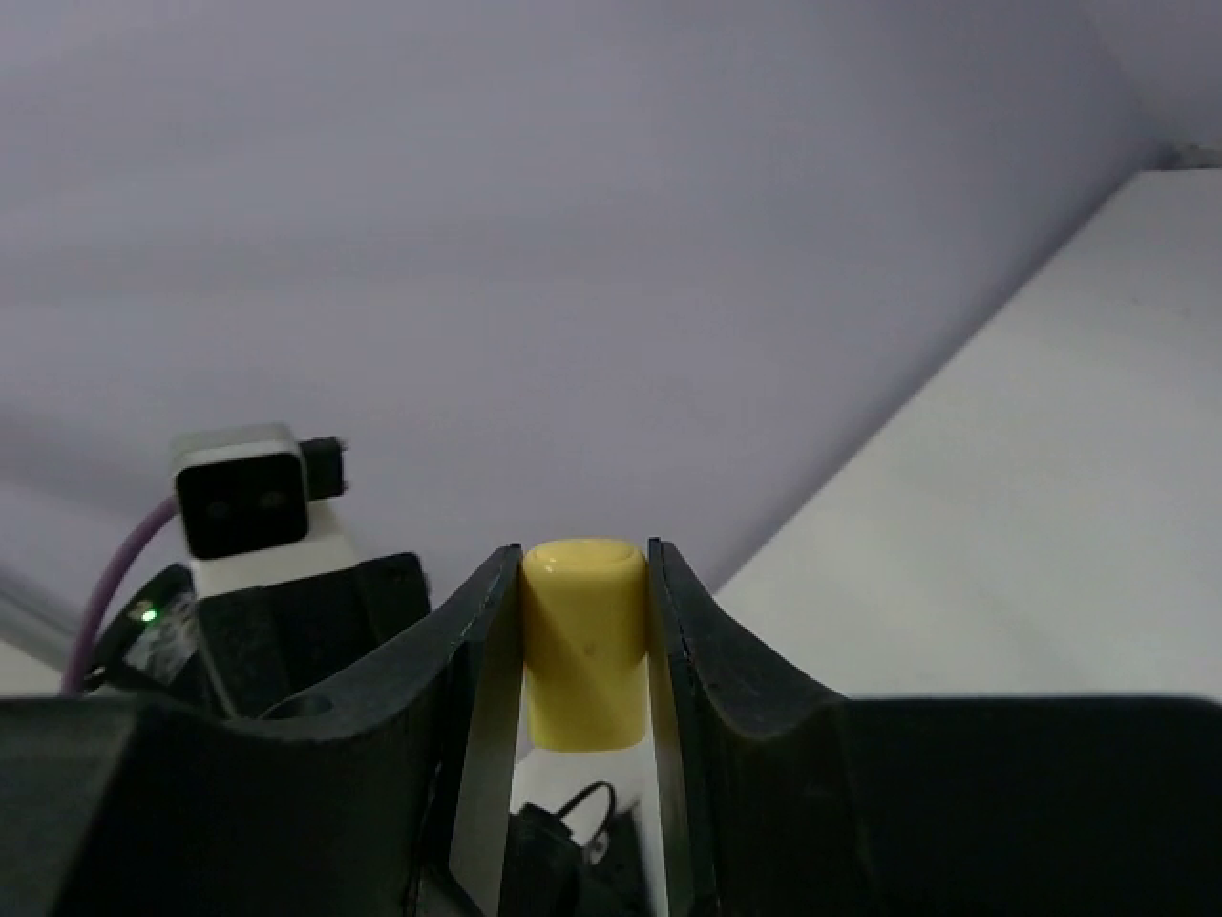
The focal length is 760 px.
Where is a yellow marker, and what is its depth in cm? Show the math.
Pixel: (583, 583)
Opposite edges: (584, 539), (584, 751)
Size in the image = 751 - 539 = 212 px
Physical size ≈ 4.0 cm
Distance from the camera = focal length × physical size / size in the image = 760 × 4.0 / 212 = 14.3 cm
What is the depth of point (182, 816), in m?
0.036
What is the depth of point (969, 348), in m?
0.711
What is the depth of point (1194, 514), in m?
0.426
